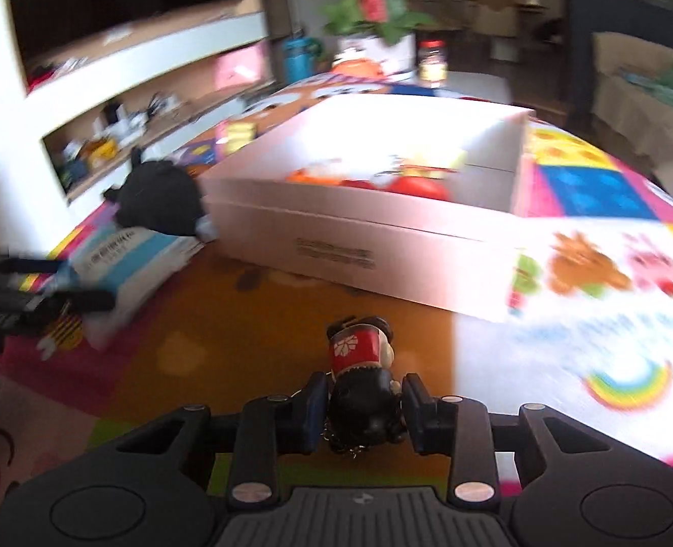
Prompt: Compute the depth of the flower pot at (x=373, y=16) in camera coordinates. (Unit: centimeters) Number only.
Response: 104.5

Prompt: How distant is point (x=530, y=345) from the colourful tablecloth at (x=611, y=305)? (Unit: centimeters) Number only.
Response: 6.4

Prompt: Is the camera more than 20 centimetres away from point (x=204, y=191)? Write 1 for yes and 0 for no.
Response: 1

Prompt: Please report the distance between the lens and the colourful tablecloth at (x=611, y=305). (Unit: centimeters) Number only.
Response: 18.0

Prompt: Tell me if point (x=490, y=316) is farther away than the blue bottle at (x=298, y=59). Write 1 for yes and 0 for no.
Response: 0

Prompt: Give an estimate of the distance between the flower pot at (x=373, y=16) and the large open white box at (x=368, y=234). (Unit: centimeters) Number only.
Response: 119.3

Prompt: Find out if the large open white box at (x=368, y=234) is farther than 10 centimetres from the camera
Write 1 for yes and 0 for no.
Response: 1

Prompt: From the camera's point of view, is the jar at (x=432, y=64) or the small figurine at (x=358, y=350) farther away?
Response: jar

